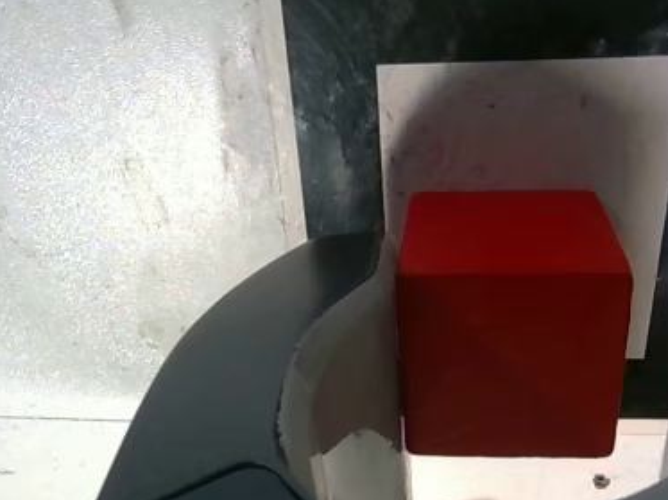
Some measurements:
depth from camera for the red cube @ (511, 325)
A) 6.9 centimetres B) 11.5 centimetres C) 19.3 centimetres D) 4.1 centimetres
B) 11.5 centimetres
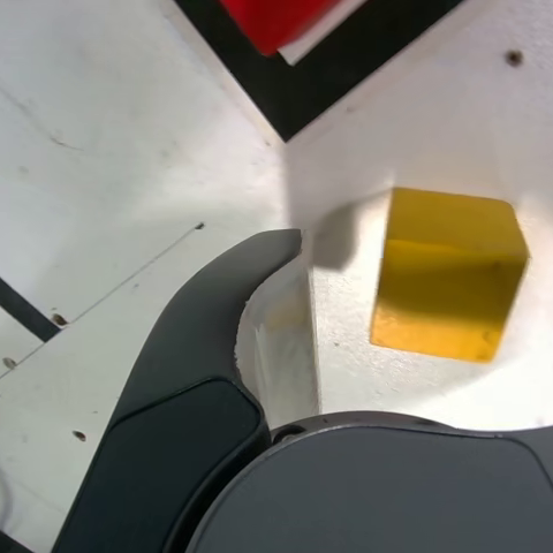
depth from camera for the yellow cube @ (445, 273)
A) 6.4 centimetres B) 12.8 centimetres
B) 12.8 centimetres
